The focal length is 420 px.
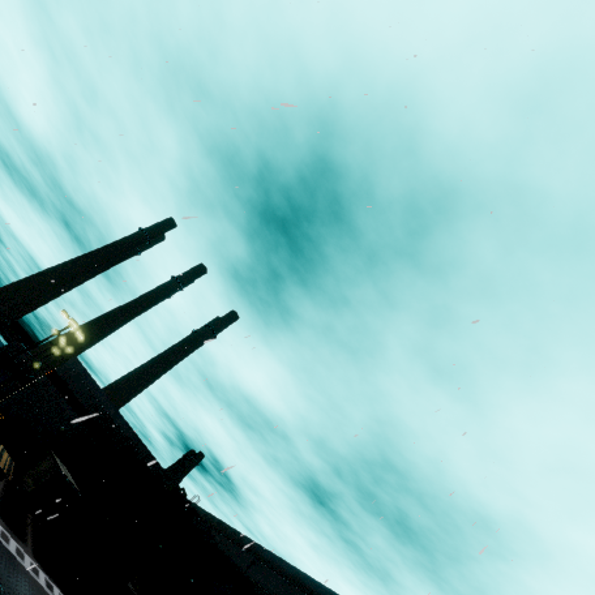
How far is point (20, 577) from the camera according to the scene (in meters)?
24.7

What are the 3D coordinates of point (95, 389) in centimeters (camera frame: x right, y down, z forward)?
(-2285, 1078, 5213)

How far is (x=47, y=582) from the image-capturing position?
2877 cm

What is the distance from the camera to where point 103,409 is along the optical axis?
172 ft

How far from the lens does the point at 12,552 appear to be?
26922 mm

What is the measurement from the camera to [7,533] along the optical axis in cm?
2919

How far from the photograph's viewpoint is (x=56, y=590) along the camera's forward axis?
29.3m

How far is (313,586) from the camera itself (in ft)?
93.7

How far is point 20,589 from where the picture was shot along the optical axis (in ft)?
76.3

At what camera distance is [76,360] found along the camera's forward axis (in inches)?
2038
